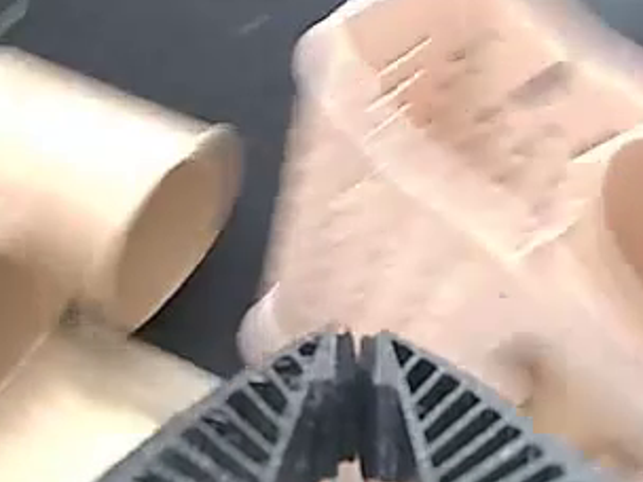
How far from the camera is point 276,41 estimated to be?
439 mm

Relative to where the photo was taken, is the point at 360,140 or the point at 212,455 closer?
the point at 212,455

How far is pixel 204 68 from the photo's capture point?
1.385 feet

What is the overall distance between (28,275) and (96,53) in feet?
0.432

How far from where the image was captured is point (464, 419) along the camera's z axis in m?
0.109

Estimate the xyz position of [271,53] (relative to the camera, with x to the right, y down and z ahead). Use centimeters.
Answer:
(-2.3, -8.5, 43.5)

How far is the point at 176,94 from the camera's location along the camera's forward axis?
16.21 inches

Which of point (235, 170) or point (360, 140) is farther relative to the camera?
point (235, 170)

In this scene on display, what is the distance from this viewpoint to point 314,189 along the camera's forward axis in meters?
0.290

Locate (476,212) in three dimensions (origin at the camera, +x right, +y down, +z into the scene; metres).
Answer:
(0.039, -0.007, 0.240)

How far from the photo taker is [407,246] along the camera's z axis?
0.269 metres

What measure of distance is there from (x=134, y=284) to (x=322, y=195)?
0.291ft

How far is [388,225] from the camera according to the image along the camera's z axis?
27.1 cm

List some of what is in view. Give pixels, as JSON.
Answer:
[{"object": "basket", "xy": [474, 157]}]

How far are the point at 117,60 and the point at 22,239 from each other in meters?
0.128

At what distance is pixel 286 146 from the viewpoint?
0.409m

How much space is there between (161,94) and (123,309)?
111 mm

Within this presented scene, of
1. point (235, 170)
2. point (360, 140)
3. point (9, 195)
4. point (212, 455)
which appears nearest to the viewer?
point (212, 455)
